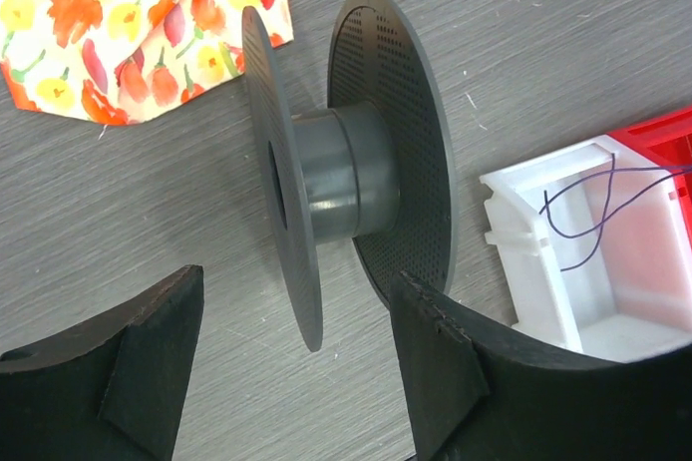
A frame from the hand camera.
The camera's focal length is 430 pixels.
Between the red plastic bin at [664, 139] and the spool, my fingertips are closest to the spool.
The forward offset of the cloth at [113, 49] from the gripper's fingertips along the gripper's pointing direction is 204 mm.
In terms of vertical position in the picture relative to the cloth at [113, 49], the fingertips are further down.
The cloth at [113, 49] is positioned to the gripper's left.
